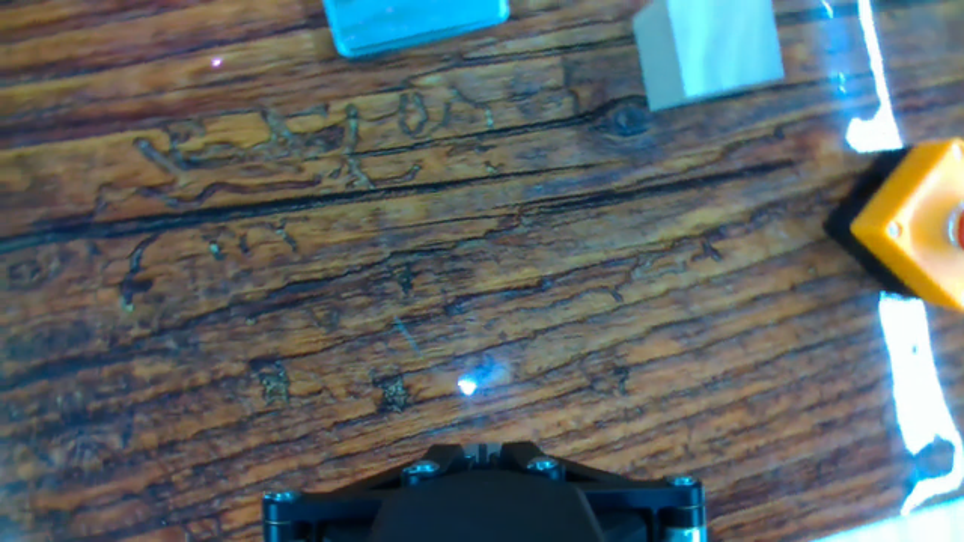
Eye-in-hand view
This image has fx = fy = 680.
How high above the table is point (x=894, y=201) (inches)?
~2.1 inches
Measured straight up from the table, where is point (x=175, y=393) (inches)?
~0.0 inches
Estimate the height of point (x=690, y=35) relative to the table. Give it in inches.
~2.3 inches
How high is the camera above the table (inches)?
~17.3 inches
